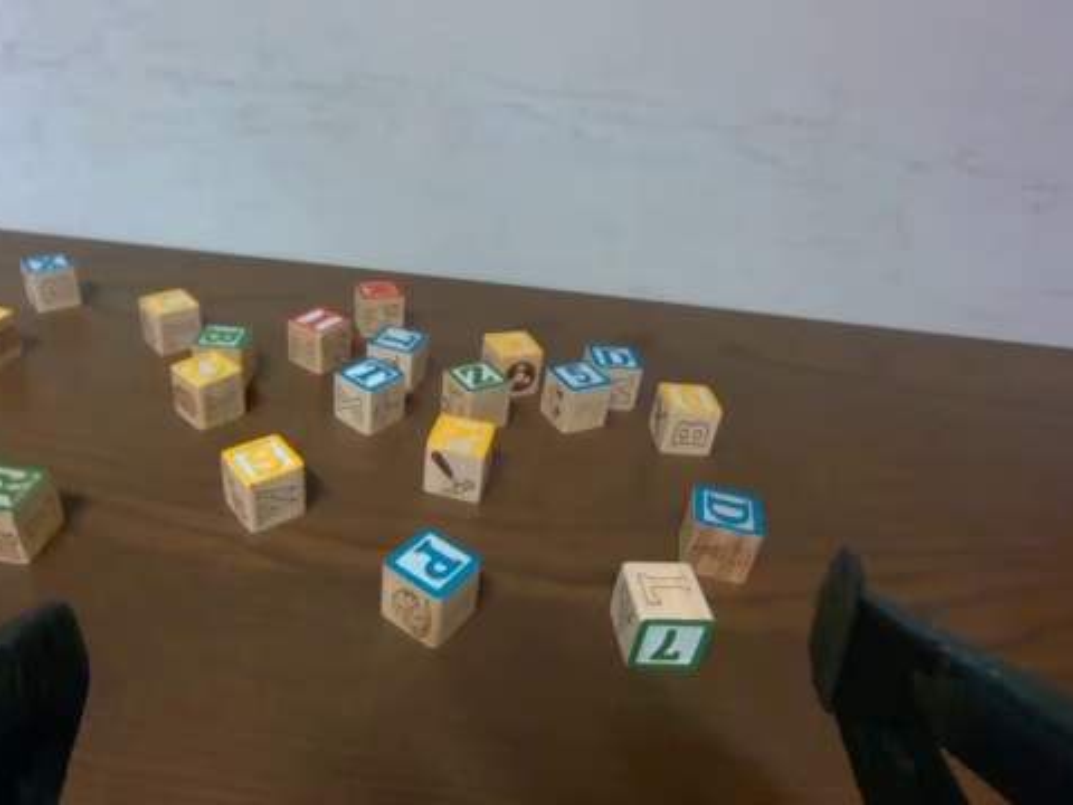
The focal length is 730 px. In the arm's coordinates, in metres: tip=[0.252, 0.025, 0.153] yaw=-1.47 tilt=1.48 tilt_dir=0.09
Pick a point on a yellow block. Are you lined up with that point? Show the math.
Yellow block: at (461, 434)
Spot straight below the gripper: below the image
Offset right in the image ~ 0.015 m
Offset up in the image ~ 0.249 m
Image right, in the arm's axes = (cos(yaw), sin(yaw)) = (cos(-1.47), sin(-1.47)) = (0.101, -0.995)
Image up, in the arm's axes = (-sin(yaw), cos(yaw)) = (0.995, 0.101)
Move = offset right * image right + offset up * image up = 0.015 * (0.101, -0.995) + 0.249 * (0.995, 0.101) = (0.249, 0.010) m
Target = tip + move = (0.252, 0.025) + (0.249, 0.010) = (0.501, 0.035) m
Length of the move = sqrt(0.249**2 + 0.010**2) = 0.249 m
Lined up (within 0.02 m)? 0.249 >= 0.02, so no
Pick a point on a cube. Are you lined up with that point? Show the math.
Cube: at (10, 502)
Spot straight below the gripper: below the image
Offset right in the image ~ -0.178 m
Offset up in the image ~ 0.178 m
Image right, in the arm's axes = (cos(yaw), sin(yaw)) = (cos(-1.47), sin(-1.47)) = (0.101, -0.995)
Image up, in the arm's axes = (-sin(yaw), cos(yaw)) = (0.995, 0.101)
Move = offset right * image right + offset up * image up = -0.178 * (0.101, -0.995) + 0.178 * (0.995, 0.101) = (0.159, 0.195) m
Target = tip + move = (0.252, 0.025) + (0.159, 0.195) = (0.411, 0.220) m
Length of the move = sqrt(0.159**2 + 0.195**2) = 0.252 m
Lined up (within 0.02 m)? 0.252 >= 0.02, so no
